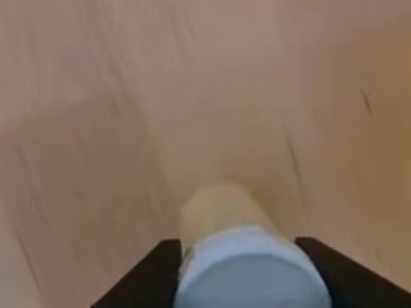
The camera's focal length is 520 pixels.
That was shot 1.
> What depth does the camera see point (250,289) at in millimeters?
~80 millimeters
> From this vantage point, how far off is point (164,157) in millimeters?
~142 millimeters
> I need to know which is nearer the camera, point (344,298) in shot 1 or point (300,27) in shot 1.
Point (344,298) in shot 1
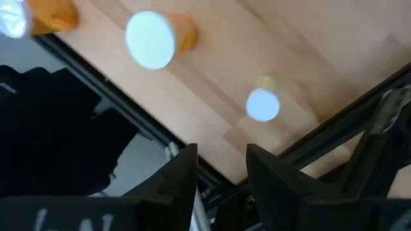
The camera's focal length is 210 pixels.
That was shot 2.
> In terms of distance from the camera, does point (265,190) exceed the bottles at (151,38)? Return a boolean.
False
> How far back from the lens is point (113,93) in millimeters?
~276 millimeters
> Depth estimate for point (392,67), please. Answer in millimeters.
~183 millimeters
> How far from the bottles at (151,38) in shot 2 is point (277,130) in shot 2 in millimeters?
~165 millimeters
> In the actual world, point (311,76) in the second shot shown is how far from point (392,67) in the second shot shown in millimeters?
~66 millimeters
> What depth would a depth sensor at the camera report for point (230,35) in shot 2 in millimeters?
~207 millimeters
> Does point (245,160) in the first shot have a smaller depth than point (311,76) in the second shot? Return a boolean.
True
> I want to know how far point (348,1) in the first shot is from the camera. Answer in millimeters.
~139 millimeters
